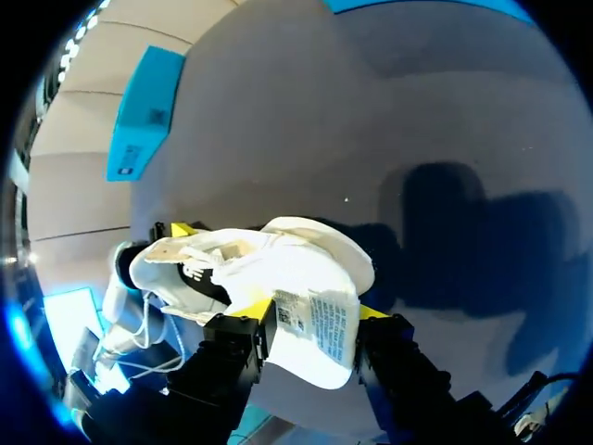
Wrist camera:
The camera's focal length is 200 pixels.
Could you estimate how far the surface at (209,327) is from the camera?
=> It's about 0.076m away.
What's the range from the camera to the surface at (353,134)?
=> I'd estimate 0.148m.
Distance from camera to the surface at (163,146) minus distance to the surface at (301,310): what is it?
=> The surface at (163,146) sits 0.233m further back.
